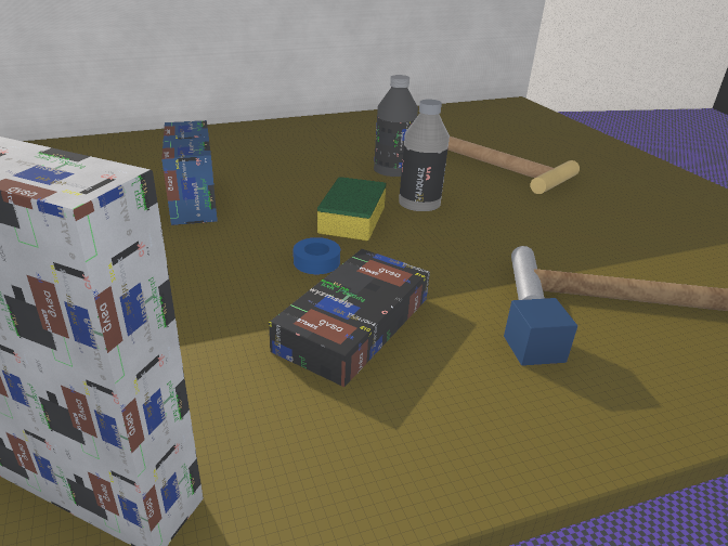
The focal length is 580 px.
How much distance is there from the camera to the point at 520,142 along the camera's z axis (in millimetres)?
1145

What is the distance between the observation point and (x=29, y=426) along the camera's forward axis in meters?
0.369

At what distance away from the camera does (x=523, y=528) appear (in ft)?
1.454

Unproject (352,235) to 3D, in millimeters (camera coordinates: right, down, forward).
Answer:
(-16, -50, 783)

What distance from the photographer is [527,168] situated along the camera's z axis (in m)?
0.985

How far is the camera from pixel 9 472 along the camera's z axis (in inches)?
16.64

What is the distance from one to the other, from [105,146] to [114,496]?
0.838 metres

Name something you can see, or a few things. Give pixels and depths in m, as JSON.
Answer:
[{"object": "box", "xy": [189, 172], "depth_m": 0.763}]

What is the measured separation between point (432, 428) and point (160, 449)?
0.789 feet

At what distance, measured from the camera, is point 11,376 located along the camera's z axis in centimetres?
34.6

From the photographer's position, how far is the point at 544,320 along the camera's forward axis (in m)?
0.572

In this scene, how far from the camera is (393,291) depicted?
0.613 m

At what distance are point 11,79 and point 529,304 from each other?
972 millimetres

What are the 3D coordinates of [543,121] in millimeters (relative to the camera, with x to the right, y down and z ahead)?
(378, -320, 1261)
